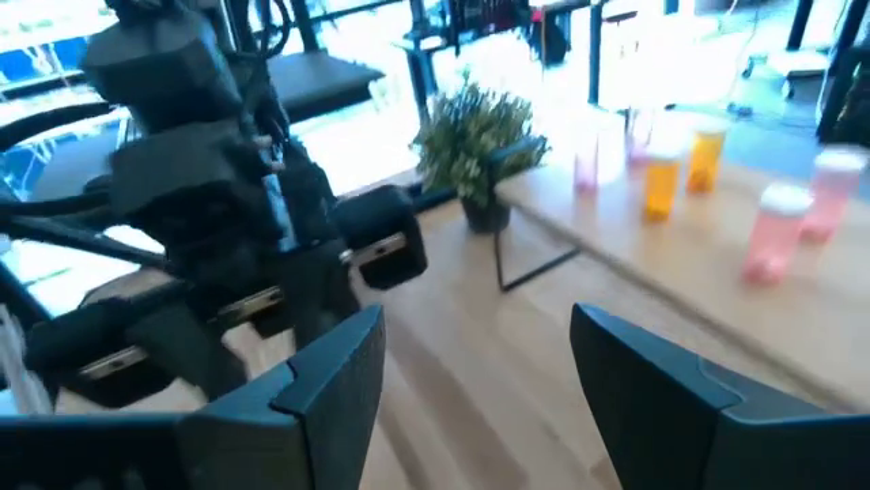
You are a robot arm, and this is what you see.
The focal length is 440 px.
<question>Give the depth of the pink white-capped bottle at pixel (786, 199) relative to the camera.
[1] 7.0 cm
[2] 13.7 cm
[3] 27.0 cm
[4] 53.1 cm</question>
<answer>3</answer>
<question>Guess the length of the pink white-capped bottle at pixel (786, 199).
[1] 6.7 cm
[2] 13.8 cm</question>
<answer>1</answer>
